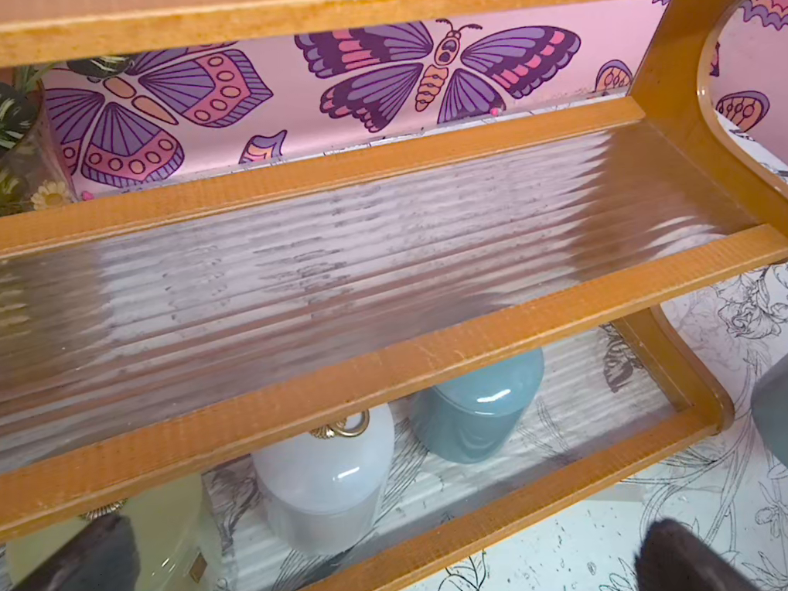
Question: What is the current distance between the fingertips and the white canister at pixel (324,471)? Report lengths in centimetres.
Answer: 16.9cm.

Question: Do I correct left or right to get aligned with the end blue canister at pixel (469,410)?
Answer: Easy: right.

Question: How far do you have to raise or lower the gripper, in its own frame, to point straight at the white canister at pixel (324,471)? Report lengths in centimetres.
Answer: It's 11.6cm down.

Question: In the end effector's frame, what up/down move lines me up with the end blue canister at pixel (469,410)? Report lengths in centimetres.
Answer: It's 11.8cm down.

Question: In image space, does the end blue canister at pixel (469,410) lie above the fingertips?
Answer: Yes.

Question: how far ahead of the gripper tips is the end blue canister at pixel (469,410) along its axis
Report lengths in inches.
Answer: Looks like 6.3in.

